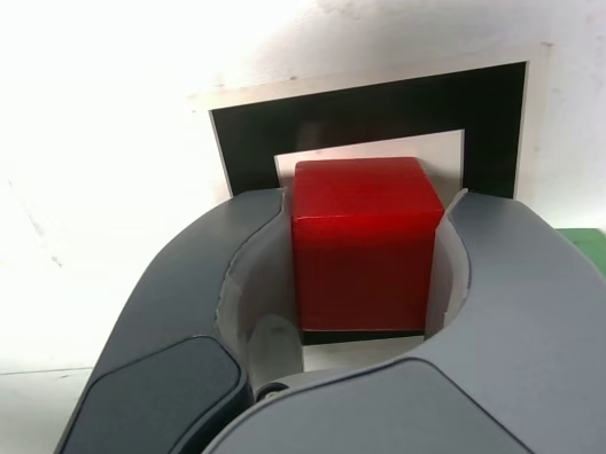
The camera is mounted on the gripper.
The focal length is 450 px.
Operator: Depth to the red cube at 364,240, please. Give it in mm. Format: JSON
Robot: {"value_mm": 112}
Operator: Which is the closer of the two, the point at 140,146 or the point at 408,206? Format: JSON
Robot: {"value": "point at 408,206"}
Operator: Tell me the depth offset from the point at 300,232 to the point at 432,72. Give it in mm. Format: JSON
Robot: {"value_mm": 24}
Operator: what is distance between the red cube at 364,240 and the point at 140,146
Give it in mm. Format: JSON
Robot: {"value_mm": 85}
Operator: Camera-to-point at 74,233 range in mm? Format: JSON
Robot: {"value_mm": 169}
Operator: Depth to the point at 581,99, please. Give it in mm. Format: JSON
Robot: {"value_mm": 139}
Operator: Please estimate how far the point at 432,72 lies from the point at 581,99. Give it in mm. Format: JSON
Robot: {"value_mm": 47}
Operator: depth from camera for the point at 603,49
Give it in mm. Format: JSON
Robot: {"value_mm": 132}
